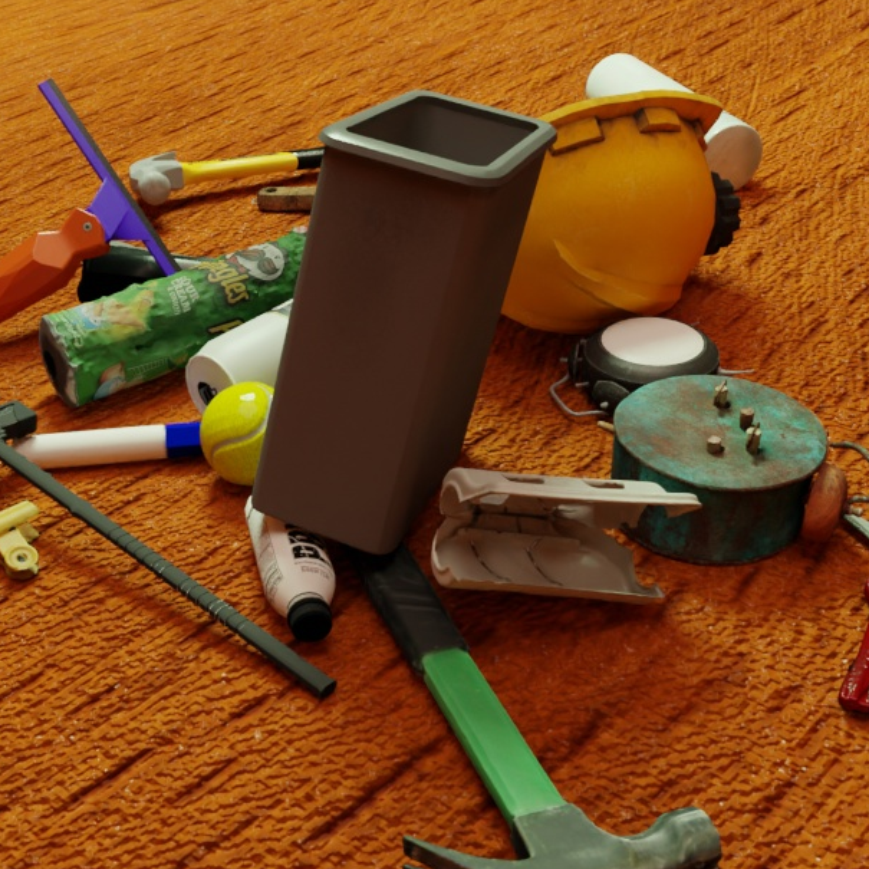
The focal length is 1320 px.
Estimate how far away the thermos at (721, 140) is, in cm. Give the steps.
Edges: (595, 65), (759, 166)
Physical size across the line of sight ~ 18.3 cm
Apparent size = sqrt((759 - 595)**2 + (166 - 65)**2) = 193 px
Depth = focal length * physical size / apparent size = 1320 * 18.3 / 193 = 125.2 cm
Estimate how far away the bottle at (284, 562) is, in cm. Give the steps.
Edges: (246, 499), (324, 637)
Physical size across the line of sight ~ 9.1 cm
Apparent size = sqrt((324 - 246)**2 + (637 - 499)**2) = 159 px
Depth = focal length * physical size / apparent size = 1320 * 9.1 / 159 = 75.5 cm
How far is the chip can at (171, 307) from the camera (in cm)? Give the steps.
Edges: (45, 366), (300, 269)
Physical size across the line of sight ~ 20.3 cm
Apparent size = sqrt((300 - 45)**2 + (366 - 269)**2) = 273 px
Depth = focal length * physical size / apparent size = 1320 * 20.3 / 273 = 98.2 cm
